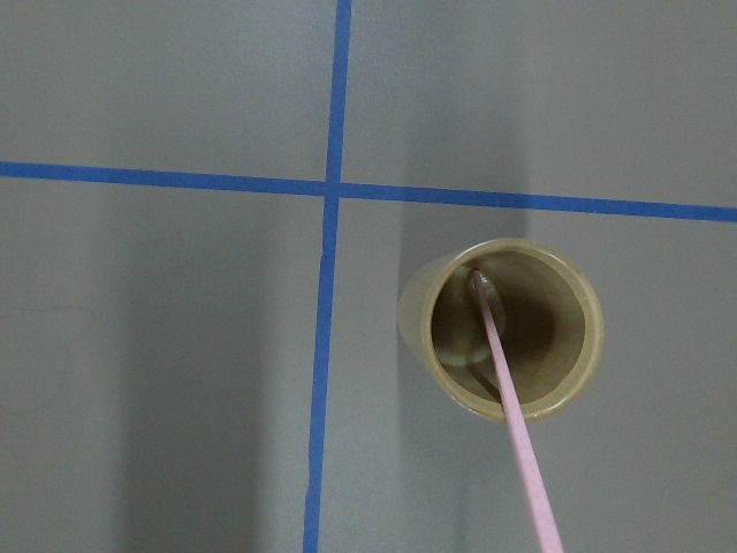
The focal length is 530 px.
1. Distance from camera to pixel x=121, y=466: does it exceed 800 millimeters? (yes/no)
No.
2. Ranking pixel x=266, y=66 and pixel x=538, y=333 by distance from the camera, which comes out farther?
That would be pixel x=266, y=66.
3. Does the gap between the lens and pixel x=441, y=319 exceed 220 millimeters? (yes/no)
Yes.
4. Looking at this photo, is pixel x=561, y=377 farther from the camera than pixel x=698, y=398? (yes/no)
No.
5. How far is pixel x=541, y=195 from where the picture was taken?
366 millimeters, roughly.
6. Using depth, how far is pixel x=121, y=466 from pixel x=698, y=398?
roughly 395 millimeters
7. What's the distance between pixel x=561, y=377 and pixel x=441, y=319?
The distance is about 117 millimeters.
